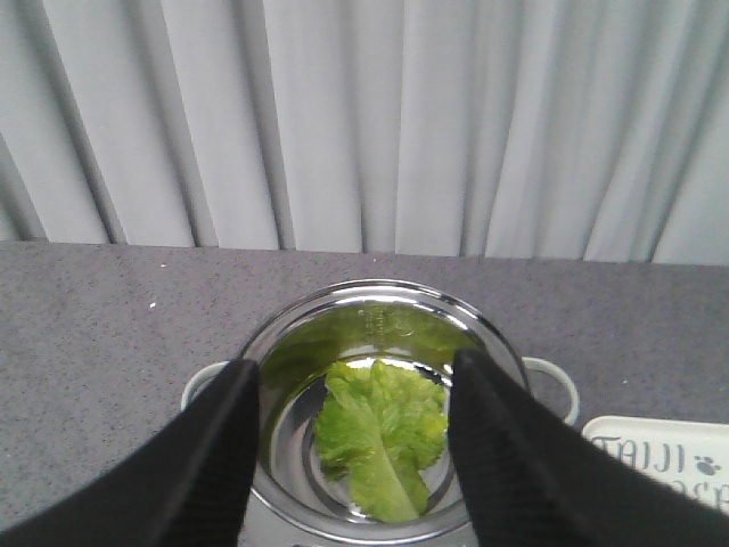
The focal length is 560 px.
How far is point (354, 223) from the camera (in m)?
0.76
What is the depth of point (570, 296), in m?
0.69
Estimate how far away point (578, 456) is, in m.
0.08
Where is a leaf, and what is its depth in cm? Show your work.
Pixel: (381, 424)
Edges: (315, 420), (437, 457)
Span in pixels = √((437 - 315)² + (457 - 420)²) = 127 px
Actual span ≈ 10.4 cm
Distance = focal length × actual span / span in pixels = 560 × 10.4 / 127 = 45.9 cm
